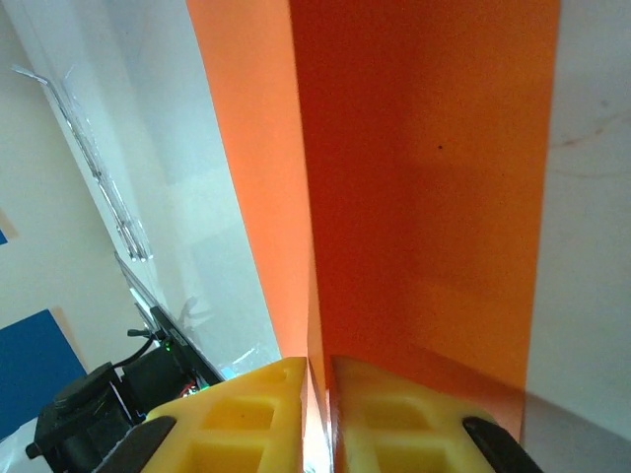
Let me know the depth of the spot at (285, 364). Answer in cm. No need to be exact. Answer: Somewhere near 8 centimeters.
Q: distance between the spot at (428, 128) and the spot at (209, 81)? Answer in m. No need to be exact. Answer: Somewhere around 0.09 meters.
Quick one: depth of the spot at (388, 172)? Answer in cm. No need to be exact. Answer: Depth: 8 centimeters.
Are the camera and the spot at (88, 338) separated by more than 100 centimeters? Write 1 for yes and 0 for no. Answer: 0
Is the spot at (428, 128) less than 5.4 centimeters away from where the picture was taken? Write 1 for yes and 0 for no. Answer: 0
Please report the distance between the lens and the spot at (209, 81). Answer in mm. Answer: Roughly 127 millimeters from the viewpoint.
